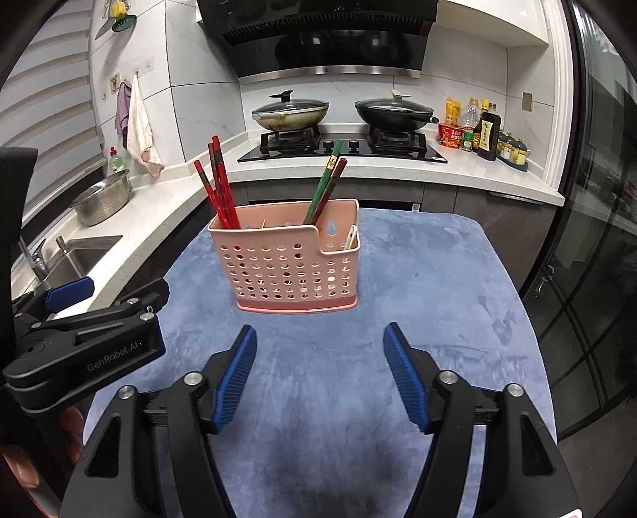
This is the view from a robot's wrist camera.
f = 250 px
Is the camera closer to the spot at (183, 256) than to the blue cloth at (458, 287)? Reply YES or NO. NO
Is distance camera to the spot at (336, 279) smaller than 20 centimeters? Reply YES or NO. NO
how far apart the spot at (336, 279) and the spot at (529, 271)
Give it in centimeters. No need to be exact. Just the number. 109
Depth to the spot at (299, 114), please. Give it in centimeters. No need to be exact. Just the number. 79
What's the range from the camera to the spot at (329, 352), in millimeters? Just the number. 312
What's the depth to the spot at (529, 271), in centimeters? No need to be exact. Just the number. 85
